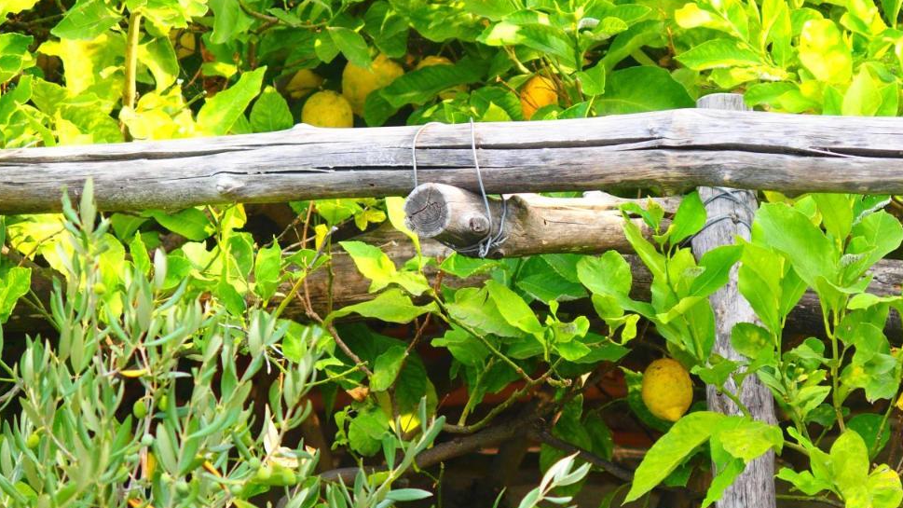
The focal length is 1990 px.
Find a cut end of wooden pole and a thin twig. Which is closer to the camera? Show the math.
Cut end of wooden pole: pixel (446, 213), depth ≈ 183.3 cm
Thin twig: pixel (585, 455), depth ≈ 230.6 cm
Comparison: 183.3 < 230.6
Answer: cut end of wooden pole
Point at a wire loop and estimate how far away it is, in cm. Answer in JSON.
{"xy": [491, 233], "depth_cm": 189.3}
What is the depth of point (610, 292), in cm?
193.0
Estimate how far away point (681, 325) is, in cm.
193.1
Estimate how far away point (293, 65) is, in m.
2.491
